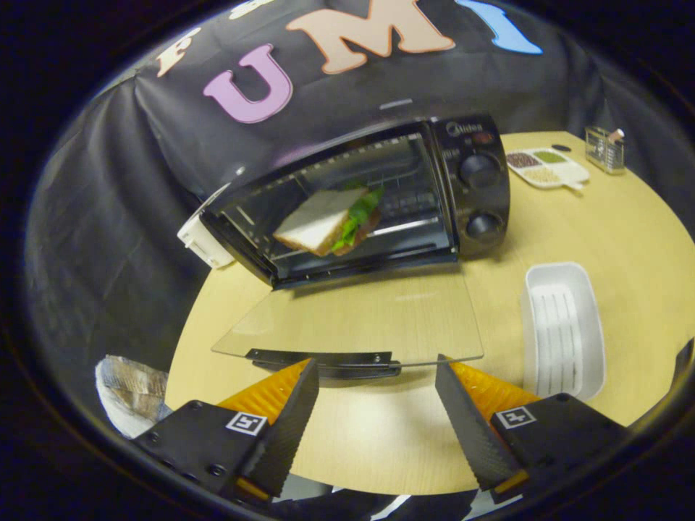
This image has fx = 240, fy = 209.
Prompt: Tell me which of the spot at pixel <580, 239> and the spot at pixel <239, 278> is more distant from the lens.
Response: the spot at pixel <239, 278>

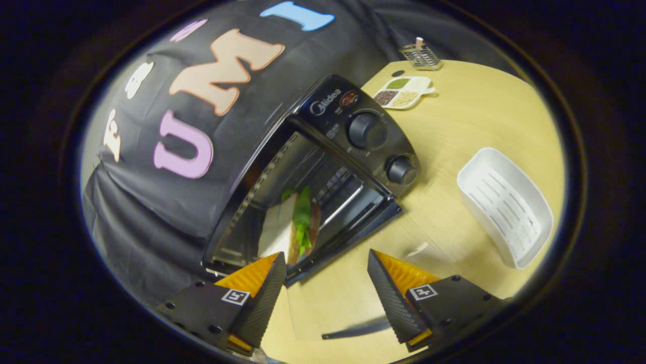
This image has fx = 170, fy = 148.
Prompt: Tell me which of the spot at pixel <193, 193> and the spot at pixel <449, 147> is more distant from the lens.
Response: the spot at pixel <193, 193>

